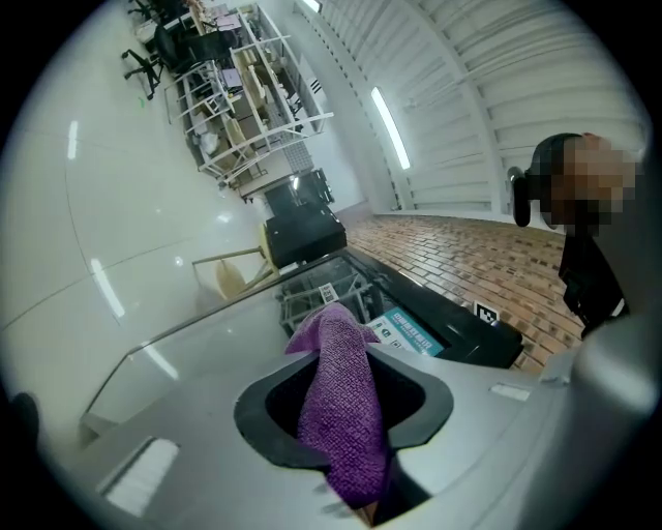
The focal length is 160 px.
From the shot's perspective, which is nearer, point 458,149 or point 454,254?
point 454,254

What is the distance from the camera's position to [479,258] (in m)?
0.732

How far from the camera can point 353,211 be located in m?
3.602

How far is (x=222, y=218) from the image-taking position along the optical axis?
189.4 centimetres

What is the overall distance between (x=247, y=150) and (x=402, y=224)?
2511 mm

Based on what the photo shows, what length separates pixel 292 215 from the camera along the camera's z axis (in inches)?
42.37

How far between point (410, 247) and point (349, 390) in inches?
51.46

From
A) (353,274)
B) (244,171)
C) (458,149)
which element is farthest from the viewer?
(244,171)

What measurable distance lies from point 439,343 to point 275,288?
32.8 cm

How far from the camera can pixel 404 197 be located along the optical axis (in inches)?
99.47

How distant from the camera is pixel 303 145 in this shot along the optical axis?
299.9 cm

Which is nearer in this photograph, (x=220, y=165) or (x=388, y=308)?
(x=388, y=308)

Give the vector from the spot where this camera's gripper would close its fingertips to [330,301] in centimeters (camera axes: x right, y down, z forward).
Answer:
(-1.6, -0.3, 10.3)

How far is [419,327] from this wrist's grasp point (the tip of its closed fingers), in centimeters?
6.9

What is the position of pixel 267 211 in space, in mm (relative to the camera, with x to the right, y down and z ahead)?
(-1871, -1474, 3918)

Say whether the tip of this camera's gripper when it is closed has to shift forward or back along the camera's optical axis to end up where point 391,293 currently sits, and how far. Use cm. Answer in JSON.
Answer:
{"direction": "forward", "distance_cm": 7.1}

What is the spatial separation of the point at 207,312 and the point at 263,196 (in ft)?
13.936

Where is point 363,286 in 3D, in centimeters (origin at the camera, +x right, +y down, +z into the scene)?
(3.9, 2.9, 21.8)

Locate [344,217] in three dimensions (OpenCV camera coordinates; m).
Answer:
(0.211, -1.144, 3.622)

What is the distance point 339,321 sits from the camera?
100 mm

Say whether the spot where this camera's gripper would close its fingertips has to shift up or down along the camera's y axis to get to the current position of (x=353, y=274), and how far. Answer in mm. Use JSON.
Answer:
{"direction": "up", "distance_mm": 38}

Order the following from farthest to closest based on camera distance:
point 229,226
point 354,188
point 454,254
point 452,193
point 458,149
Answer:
point 354,188
point 229,226
point 452,193
point 458,149
point 454,254

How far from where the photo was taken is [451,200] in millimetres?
1770

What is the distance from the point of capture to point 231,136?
150.1cm

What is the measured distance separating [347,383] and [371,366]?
0.021 meters

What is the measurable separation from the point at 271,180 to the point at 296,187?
67.9cm

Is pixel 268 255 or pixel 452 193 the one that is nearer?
pixel 268 255
